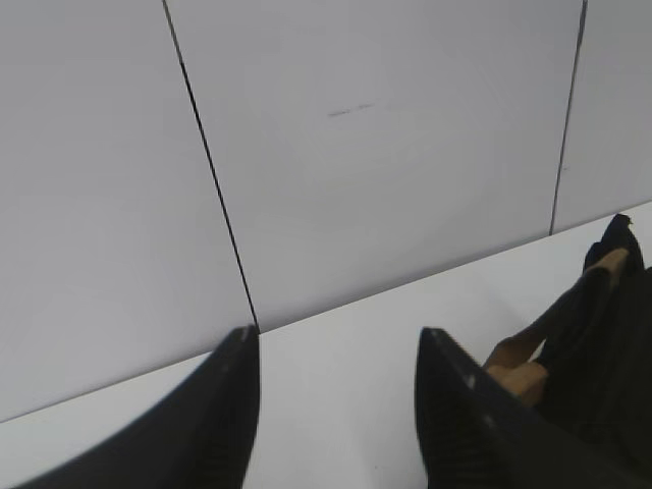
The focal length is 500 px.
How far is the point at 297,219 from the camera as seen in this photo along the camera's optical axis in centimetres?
55.2

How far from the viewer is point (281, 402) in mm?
481

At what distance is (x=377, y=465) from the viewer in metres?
0.411

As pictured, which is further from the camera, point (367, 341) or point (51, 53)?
point (367, 341)

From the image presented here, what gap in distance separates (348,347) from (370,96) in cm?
26.6

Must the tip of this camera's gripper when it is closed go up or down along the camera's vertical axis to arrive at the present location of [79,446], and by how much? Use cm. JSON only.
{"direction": "down", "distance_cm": 16.5}

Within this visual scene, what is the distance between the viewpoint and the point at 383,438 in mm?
433

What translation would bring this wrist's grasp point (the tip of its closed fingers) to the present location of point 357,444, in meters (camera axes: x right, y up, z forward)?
(0.022, -0.151, 0.310)

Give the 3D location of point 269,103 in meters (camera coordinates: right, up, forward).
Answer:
(-0.056, 0.121, 0.477)

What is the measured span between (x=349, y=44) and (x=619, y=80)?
38.1 centimetres

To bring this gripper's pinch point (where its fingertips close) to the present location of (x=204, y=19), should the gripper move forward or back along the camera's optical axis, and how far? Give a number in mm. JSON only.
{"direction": "forward", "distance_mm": 300}

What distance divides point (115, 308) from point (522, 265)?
48.6 cm

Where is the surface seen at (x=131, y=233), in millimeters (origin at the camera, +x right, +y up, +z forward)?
(-190, -3, 484)

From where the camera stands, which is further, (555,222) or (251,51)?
(555,222)

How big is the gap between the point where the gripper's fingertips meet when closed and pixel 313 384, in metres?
0.396

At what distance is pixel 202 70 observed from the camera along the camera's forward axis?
439mm

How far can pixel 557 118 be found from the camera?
0.628 m

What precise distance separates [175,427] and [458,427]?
0.046m

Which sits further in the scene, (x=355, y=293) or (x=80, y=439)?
(x=355, y=293)

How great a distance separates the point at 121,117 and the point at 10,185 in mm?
108

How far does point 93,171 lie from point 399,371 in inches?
13.56

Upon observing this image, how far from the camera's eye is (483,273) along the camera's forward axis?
25.20 inches

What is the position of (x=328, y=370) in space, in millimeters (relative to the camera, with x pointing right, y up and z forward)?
(0, -143, 512)

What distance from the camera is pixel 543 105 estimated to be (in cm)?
60.9

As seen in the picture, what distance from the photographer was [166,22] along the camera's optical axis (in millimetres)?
410
